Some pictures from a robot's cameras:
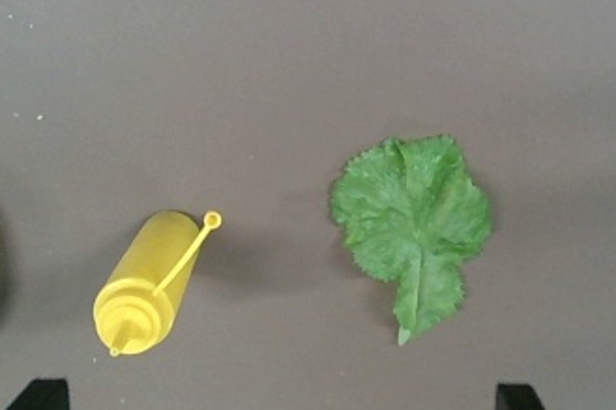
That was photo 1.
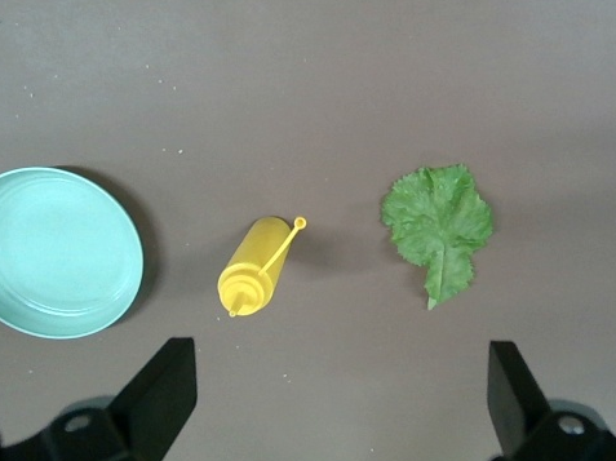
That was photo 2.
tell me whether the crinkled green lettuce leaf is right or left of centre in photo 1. Right.
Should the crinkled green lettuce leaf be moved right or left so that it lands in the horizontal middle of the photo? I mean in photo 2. Left.
